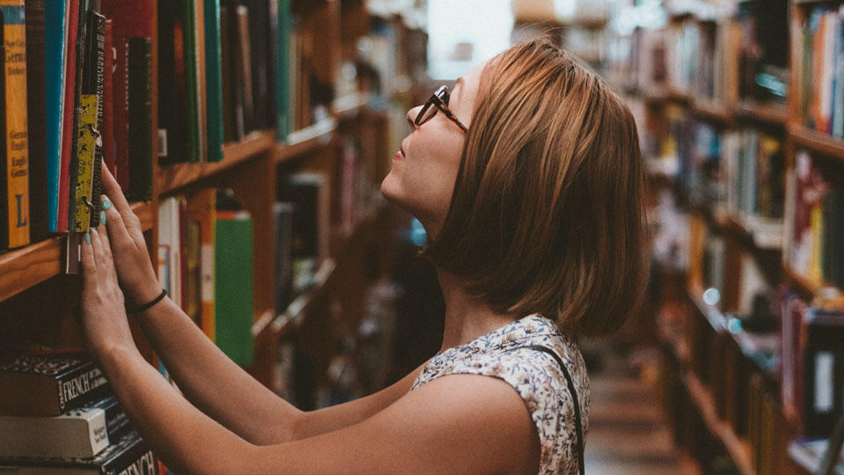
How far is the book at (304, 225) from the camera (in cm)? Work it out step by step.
Endpoints: (300, 172), (301, 292)
Actual size ≈ 36.6 cm
Size in pixels = √((301 - 300)² + (292 - 172)²) = 120 px
Focal length ≈ 920 px
Depth = focal length · actual size / size in pixels = 920 · 36.6 / 120 = 280.6 cm
